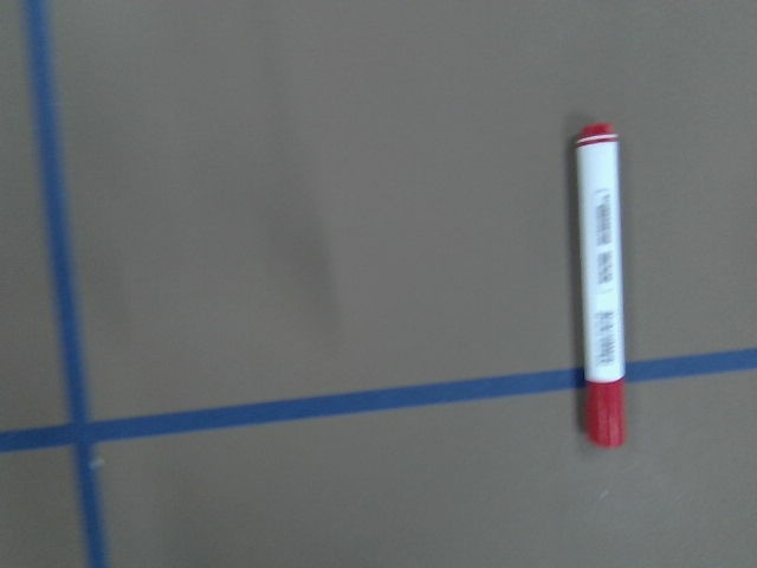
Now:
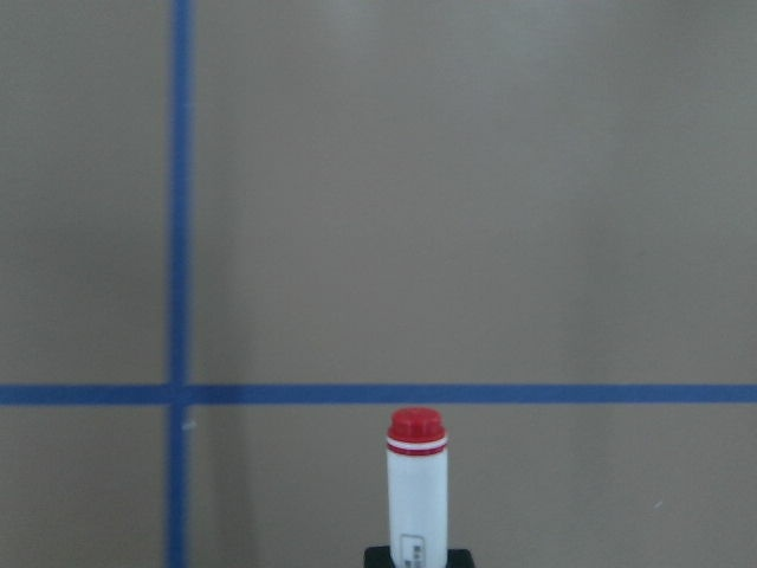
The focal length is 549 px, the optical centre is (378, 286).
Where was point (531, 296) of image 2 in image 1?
[424, 309]
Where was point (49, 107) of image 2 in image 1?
out of view
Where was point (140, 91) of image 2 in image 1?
out of view
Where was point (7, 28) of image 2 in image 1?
out of view
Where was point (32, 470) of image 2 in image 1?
out of view
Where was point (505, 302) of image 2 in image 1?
[393, 319]
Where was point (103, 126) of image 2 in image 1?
out of view
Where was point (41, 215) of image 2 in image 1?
out of view
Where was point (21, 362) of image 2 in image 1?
out of view
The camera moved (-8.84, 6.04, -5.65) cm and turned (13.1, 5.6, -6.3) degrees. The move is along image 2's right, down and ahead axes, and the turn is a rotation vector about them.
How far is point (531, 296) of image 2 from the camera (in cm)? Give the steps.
Match in image 1: (424, 309)
Lens distortion: small
Without the rotation = (424, 309) rotated by (-13.1, -5.6, 6.3) degrees = (361, 440)
Disparity in x = 361 − 531 = -170 px
Pixels from centre = 361 − 378 = -17 px
Depth = (focal length × move right − pixels from centre × move ahead) / disparity = (549 × (-8.84) − (-17) × (-5.65)) / (-170) = (-4853.16 − 96.05) / (-170) = -4949.21 / (-170) = 29.1 cm
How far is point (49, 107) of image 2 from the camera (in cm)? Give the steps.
Match in image 1: out of view, so can't triangulate
Estimated depth ≈ 26.5 cm
